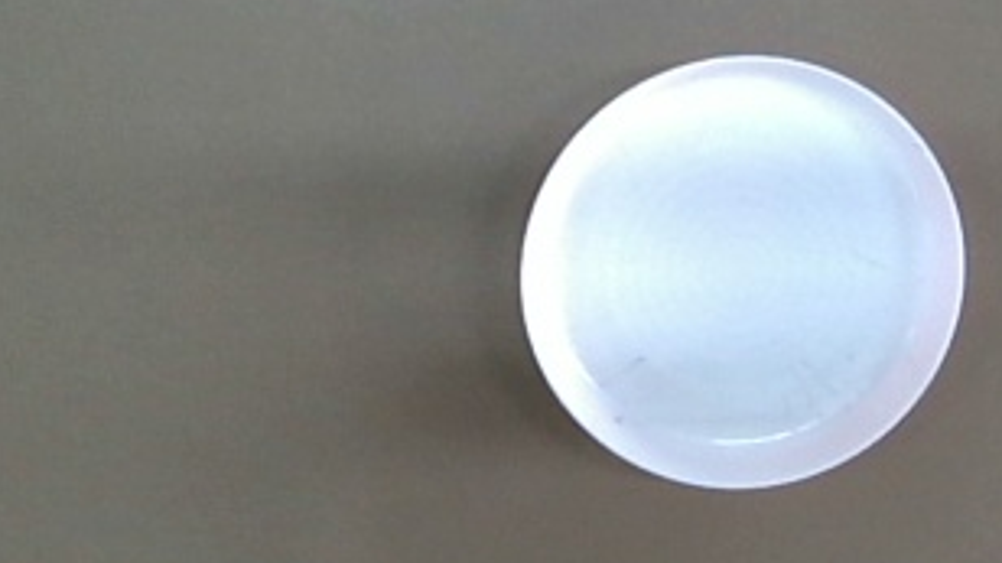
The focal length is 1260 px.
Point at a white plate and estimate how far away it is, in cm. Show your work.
Pixel: (746, 258)
Edges: (522, 271), (961, 271)
Size in the image = 961 - 522 = 439 px
Actual size ~ 18.5 cm
Distance = focal length * actual size / size in the image = 1260 * 18.5 / 439 = 53.1 cm
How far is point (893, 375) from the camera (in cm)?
54.5
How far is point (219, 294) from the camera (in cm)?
53.8
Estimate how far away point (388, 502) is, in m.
0.561
